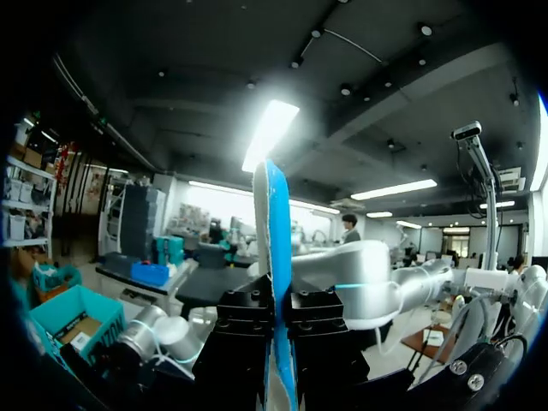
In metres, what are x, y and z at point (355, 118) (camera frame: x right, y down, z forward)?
(0.939, -1.118, 1.866)

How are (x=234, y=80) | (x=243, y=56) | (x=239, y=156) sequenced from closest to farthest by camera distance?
1. (x=243, y=56)
2. (x=234, y=80)
3. (x=239, y=156)

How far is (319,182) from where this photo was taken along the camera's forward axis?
508.1 cm

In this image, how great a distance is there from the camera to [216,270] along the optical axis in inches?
79.60

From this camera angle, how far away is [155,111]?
2600 mm

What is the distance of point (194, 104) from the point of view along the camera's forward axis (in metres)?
2.143

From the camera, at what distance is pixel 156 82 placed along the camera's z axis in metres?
1.872

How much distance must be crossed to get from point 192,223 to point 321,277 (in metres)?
5.148

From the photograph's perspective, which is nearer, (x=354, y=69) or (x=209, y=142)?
(x=354, y=69)

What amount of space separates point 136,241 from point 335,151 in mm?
3417

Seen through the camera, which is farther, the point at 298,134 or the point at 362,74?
the point at 298,134

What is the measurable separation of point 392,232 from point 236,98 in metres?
5.966

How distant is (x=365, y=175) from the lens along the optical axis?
3857 mm

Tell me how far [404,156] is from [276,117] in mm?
2621

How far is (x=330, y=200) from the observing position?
5.396 m

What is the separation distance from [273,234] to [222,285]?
1659mm

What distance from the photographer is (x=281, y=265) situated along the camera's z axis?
89 millimetres

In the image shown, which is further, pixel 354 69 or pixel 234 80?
pixel 234 80

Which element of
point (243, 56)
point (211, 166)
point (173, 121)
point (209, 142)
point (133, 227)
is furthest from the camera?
point (211, 166)

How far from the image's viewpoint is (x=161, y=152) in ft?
13.556

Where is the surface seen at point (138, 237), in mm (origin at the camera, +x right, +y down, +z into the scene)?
(-1400, 273, 1390)

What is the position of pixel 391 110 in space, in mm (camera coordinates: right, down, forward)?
(1250, -1109, 1490)

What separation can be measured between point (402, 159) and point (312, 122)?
79.99 inches
